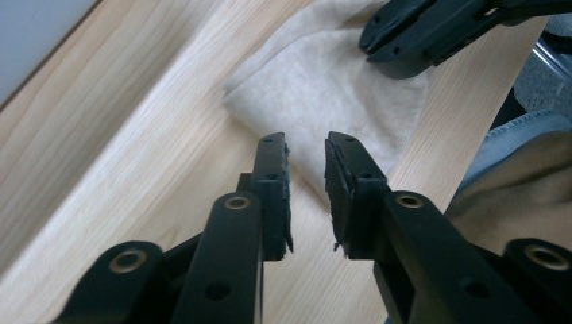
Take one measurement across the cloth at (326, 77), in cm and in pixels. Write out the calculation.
Real size ≈ 9.8 cm
Edge pixels: (278, 29), (401, 152)
Size in pixels = √((401 − 278)² + (152 − 29)²) = 174 px
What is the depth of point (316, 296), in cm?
15.8
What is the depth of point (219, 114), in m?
0.155
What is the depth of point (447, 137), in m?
0.184
